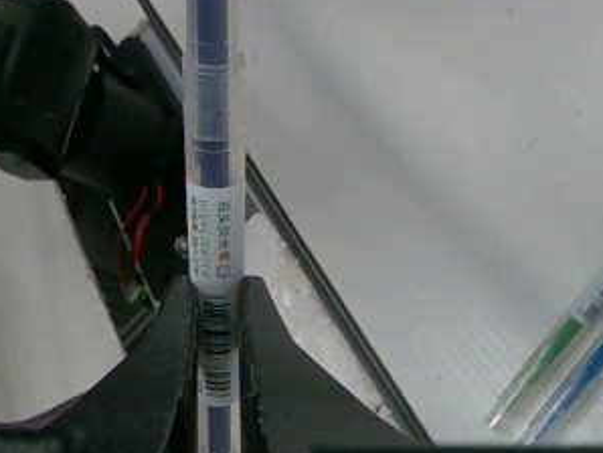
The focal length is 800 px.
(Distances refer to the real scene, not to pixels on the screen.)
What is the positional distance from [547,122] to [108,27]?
352 millimetres

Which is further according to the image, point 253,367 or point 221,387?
point 221,387

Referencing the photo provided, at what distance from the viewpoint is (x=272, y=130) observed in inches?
17.42

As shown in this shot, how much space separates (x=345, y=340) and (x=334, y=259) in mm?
42

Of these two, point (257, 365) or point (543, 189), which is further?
point (543, 189)

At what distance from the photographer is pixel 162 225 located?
0.45 metres

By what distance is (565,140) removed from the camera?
337 mm

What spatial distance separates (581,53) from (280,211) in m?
0.17

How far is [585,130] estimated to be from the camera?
0.33 m

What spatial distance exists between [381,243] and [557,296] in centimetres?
8.6

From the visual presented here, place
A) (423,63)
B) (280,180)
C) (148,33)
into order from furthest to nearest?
1. (148,33)
2. (280,180)
3. (423,63)

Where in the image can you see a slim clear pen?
(211, 150)

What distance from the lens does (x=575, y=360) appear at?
1.012ft

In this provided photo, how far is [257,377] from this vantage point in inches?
3.73

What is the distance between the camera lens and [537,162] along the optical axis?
34.2cm

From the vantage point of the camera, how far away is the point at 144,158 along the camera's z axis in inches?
18.01

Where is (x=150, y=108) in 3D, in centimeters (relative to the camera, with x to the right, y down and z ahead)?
(-8.9, -7.0, 46.0)

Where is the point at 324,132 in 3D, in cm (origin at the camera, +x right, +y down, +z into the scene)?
(1.1, -5.0, 41.8)
